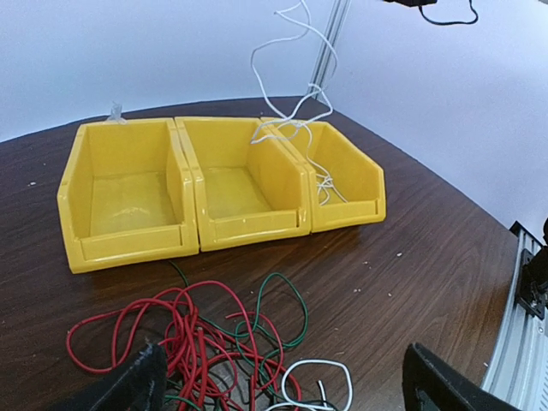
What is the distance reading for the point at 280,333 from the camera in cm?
23.8

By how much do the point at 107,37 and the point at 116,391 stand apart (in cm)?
57.3

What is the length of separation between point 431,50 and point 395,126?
231 millimetres

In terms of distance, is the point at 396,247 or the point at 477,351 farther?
the point at 396,247

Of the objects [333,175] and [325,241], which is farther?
[333,175]

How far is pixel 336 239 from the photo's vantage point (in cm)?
35.2

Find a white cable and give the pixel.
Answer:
[307,129]

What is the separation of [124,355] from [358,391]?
192 mm

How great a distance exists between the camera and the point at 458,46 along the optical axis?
519mm

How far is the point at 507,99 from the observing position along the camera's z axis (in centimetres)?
48.0

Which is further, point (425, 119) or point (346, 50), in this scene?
point (346, 50)

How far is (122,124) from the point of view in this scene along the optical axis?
0.296 m

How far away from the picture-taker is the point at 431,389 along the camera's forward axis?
7.0 centimetres

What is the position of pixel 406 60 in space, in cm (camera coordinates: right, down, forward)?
(32.7, -40.0, 63.1)

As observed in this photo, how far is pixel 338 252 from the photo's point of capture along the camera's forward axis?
1.100 feet

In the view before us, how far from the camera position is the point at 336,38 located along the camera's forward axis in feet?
2.487

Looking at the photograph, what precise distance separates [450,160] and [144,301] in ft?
2.328

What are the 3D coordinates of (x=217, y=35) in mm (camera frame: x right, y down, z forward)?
(-141, -399, 552)
